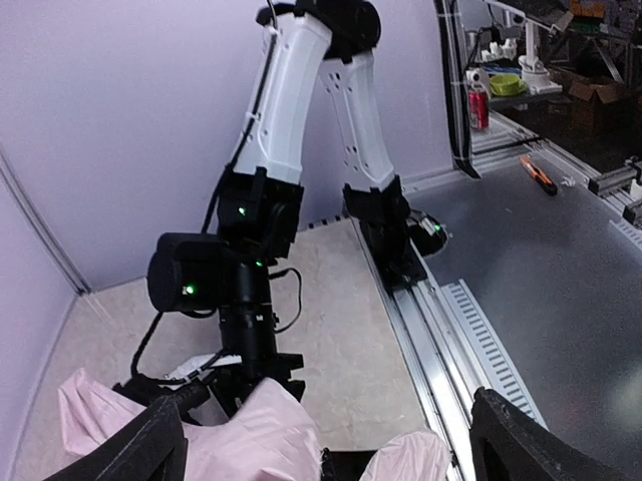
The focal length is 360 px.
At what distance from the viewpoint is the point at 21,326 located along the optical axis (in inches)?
21.82

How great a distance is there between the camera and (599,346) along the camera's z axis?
13.96 inches

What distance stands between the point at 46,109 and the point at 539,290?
976 millimetres

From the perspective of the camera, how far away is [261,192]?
0.32m

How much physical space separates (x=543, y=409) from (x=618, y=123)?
3.25 m

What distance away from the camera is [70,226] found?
717 millimetres

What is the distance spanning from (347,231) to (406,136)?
24.8 cm

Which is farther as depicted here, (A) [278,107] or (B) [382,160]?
(B) [382,160]

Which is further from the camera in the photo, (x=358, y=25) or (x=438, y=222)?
(x=438, y=222)

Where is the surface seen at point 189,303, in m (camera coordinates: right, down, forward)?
(-0.114, 0.053, 0.288)

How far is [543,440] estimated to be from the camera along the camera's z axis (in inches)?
2.38

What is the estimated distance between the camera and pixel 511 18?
619mm

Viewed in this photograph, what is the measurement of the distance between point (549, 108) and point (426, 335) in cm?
343.6

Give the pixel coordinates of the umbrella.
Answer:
[252,431]

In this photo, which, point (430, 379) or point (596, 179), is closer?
point (430, 379)

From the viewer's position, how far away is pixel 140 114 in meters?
0.61

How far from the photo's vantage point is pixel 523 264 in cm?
50.6

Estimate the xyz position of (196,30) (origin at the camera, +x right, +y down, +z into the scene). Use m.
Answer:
(-0.231, -0.387, 0.543)
